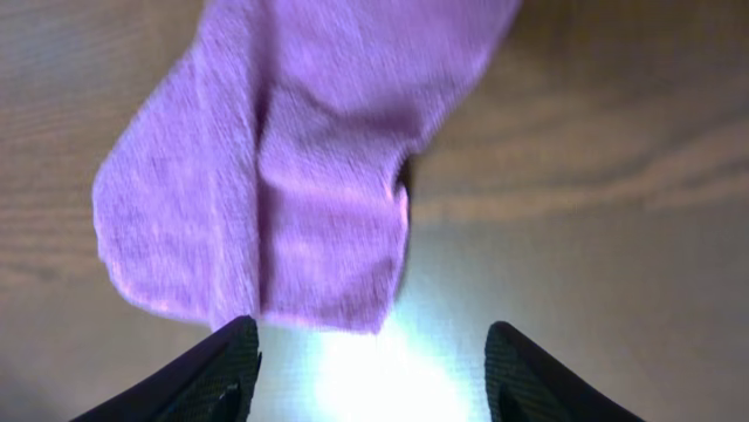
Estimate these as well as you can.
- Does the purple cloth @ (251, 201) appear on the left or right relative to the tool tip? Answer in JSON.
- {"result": "left"}
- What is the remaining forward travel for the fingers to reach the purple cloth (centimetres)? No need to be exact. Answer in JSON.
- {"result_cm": 13}
